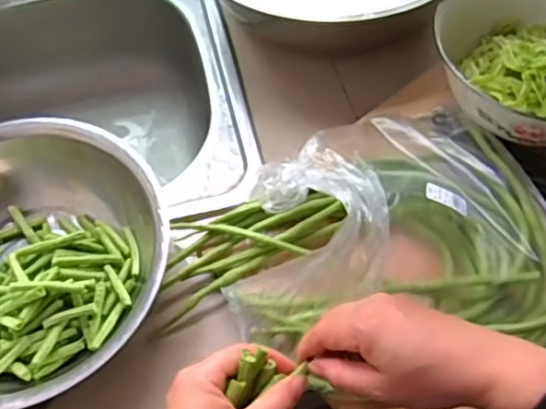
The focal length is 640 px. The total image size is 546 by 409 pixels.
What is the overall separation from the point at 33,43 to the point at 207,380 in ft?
1.977

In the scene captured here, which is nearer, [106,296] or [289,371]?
[289,371]

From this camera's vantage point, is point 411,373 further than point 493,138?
No

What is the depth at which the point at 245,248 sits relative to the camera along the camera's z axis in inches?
22.80

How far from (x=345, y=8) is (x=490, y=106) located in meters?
0.275

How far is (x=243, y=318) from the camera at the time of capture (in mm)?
530

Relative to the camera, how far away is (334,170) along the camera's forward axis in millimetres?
523

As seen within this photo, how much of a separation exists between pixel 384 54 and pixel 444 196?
0.229 m

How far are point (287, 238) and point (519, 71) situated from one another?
0.871 ft

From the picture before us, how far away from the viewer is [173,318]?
56.8cm

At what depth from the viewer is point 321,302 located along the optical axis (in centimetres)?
49.3

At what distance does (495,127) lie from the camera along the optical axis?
0.588 metres

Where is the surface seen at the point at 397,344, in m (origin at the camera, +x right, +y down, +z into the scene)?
(0.070, 0.080, 0.364)

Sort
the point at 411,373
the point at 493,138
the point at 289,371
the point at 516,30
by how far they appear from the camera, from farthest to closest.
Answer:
the point at 516,30 > the point at 493,138 > the point at 289,371 > the point at 411,373

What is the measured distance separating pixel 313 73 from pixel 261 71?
0.192 ft

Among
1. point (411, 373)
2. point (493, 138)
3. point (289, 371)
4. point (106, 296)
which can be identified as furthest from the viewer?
point (493, 138)

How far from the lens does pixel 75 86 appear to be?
862 mm

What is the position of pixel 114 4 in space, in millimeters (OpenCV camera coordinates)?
(-206, -260, 821)

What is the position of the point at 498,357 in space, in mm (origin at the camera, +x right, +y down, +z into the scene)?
(125, 85, 358)

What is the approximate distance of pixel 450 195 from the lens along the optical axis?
1.795 feet

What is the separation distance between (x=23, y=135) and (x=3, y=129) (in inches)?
1.88

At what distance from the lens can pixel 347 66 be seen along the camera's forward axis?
0.709 metres

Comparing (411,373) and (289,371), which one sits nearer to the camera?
(411,373)
